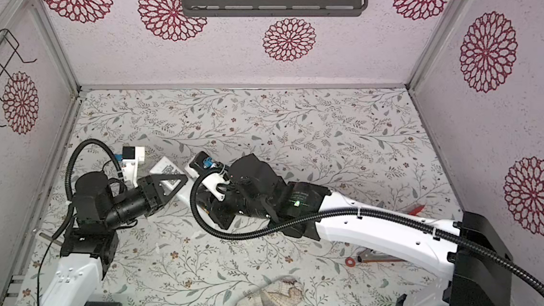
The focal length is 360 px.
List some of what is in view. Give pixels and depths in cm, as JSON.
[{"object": "crumpled patterned cloth", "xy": [275, 297], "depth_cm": 77.7}]
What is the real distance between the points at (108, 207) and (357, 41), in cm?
91.1
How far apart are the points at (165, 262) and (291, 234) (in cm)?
42.5
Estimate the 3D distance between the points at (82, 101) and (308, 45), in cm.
78.7
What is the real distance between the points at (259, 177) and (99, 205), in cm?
28.6
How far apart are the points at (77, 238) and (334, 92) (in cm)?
92.5
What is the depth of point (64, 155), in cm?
108.1
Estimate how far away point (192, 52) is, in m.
1.173
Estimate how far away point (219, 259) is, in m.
0.863
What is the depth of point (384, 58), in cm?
120.8
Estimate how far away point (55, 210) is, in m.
0.951
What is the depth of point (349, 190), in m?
0.984
